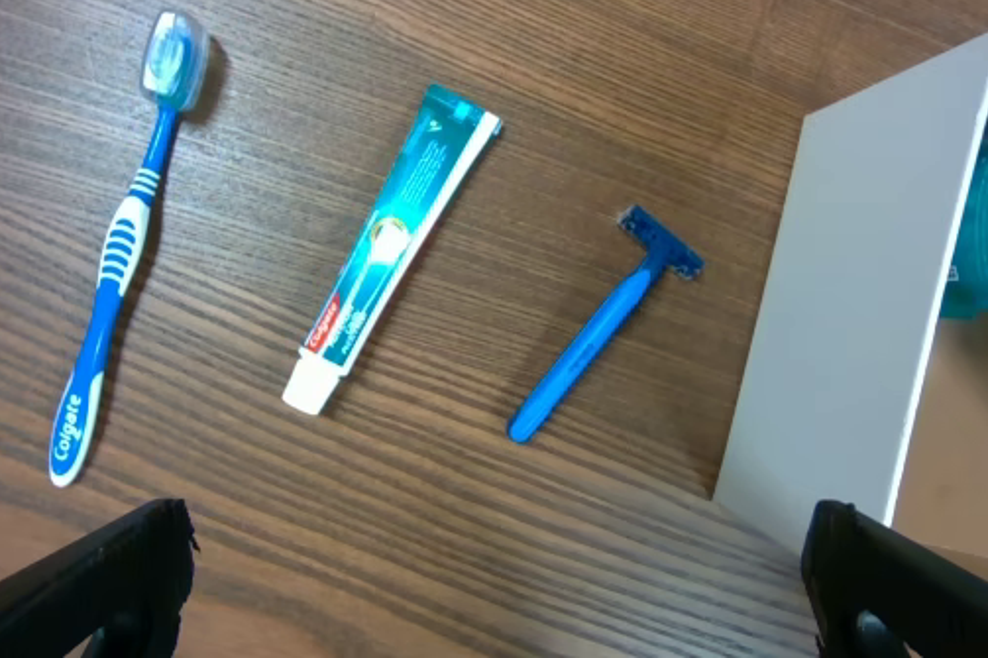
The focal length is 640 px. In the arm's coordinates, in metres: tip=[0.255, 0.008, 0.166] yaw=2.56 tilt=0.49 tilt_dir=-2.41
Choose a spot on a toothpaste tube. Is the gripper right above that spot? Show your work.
Toothpaste tube: at (454, 126)
Where the gripper would land: (442, 392)
Error right in the picture ≈ 0.003 m
Error up in the picture ≈ 0.110 m
Picture right, in the arm's axes = (cos(yaw), sin(yaw)) = (cos(2.56), sin(2.56)) = (-0.836, 0.549)
Picture up, in the arm's axes = (-sin(yaw), cos(yaw)) = (-0.549, -0.836)
Move = error right × picture right + error up × picture up = 0.003 × (-0.836, 0.549) + 0.110 × (-0.549, -0.836) = (-0.063, -0.090) m
Goal = tip + move = (0.255, 0.008) + (-0.063, -0.090) = (0.192, -0.082) m
Distance to move = √((-0.063)² + (-0.090)²) = 0.110 m
Lined up (within 0.02 m)? 0.110 ≥ 0.02, so no
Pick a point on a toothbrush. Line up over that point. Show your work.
Toothbrush: at (175, 57)
Where the gripper would land: (442, 392)
Error right in the picture ≈ -0.102 m
Error up in the picture ≈ 0.127 m
Picture right, in the arm's axes = (cos(yaw), sin(yaw)) = (cos(2.56), sin(2.56)) = (-0.836, 0.549)
Picture up, in the arm's axes = (-sin(yaw), cos(yaw)) = (-0.549, -0.836)
Move = error right × picture right + error up × picture up = -0.102 × (-0.836, 0.549) + 0.127 × (-0.549, -0.836) = (0.016, -0.162) m
Goal = tip + move = (0.255, 0.008) + (0.016, -0.162) = (0.271, -0.154) m
Distance to move = √(0.016² + (-0.162)²) = 0.163 m
Lined up before the move (within 0.02 m)? 0.163 ≥ 0.02, so no
